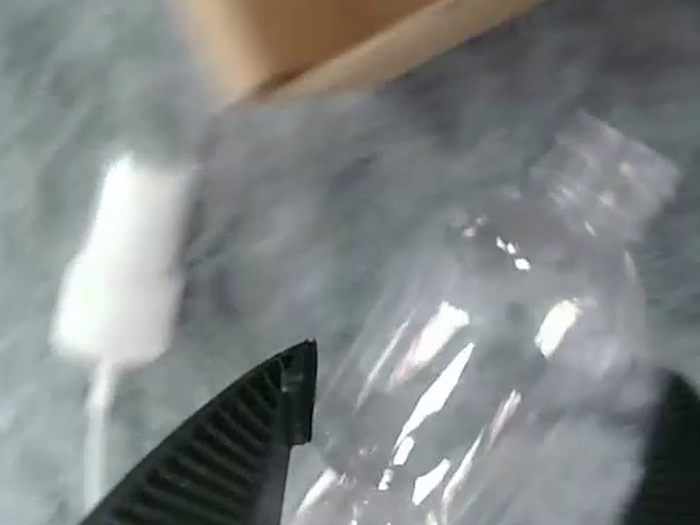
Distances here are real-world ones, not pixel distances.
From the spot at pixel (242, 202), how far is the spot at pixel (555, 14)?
roughly 7.5 cm
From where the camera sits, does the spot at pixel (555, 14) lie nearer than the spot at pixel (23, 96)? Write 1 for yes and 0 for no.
1
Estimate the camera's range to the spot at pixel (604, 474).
roughly 13.4 cm
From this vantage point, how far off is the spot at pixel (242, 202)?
roughly 14.3 cm
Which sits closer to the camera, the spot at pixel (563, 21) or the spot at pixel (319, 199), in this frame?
the spot at pixel (563, 21)
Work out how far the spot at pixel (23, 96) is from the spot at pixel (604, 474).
roughly 15.6 cm
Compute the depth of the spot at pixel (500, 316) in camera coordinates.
roughly 13.3 cm
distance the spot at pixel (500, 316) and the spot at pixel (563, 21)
roughly 5.9 cm
